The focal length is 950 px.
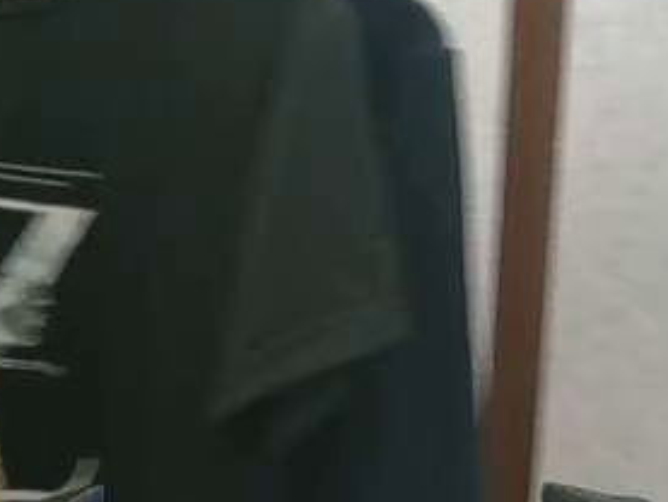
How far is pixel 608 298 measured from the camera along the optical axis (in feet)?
5.12

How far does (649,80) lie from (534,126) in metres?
0.82

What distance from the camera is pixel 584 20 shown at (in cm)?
157.4

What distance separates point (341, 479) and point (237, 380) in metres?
0.08

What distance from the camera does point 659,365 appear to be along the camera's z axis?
1.52 m

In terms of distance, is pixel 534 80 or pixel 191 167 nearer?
pixel 191 167

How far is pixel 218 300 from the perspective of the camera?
1.395 feet

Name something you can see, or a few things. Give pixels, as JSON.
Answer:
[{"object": "shorter black T-shirt", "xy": [155, 177]}]

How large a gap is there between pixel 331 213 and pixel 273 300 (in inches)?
1.75

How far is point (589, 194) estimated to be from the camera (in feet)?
5.17

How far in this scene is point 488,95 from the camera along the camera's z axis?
159.8cm

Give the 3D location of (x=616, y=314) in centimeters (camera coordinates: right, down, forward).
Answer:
(45.3, 10.4, 155.5)

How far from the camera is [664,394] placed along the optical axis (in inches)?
59.86

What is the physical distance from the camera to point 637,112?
5.044 feet

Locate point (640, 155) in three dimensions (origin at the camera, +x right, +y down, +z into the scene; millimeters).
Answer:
(482, -149, 1535)

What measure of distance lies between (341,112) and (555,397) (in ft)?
4.18
